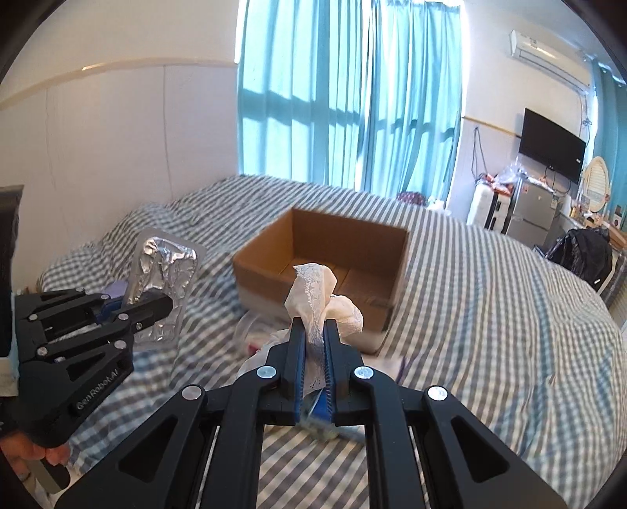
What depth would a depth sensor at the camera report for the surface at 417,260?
about 491mm

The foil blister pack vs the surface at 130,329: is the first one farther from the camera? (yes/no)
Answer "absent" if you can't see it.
yes

